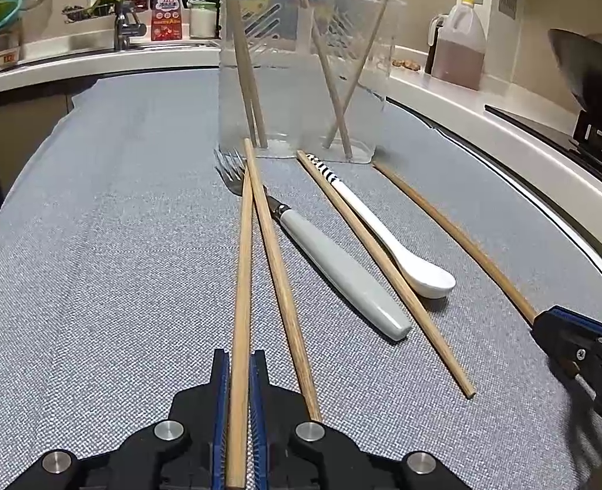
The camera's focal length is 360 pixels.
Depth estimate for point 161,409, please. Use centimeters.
10.6
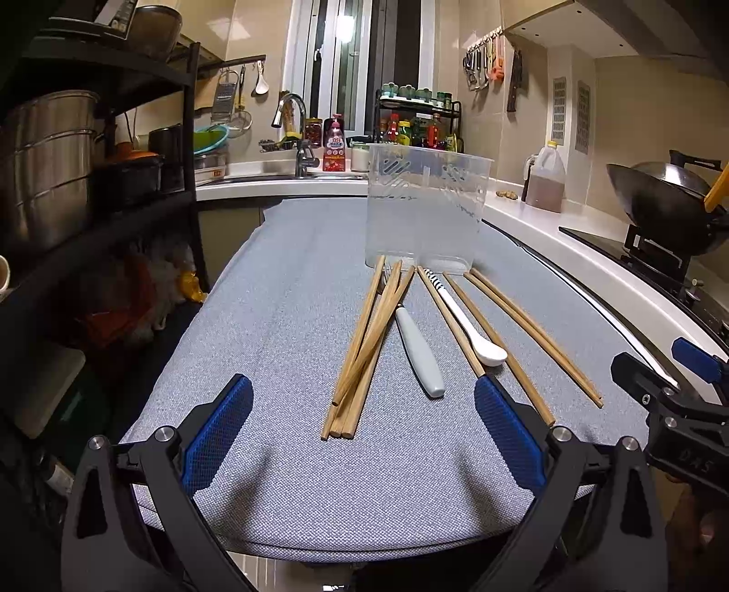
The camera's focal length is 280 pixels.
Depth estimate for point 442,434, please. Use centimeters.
14.5
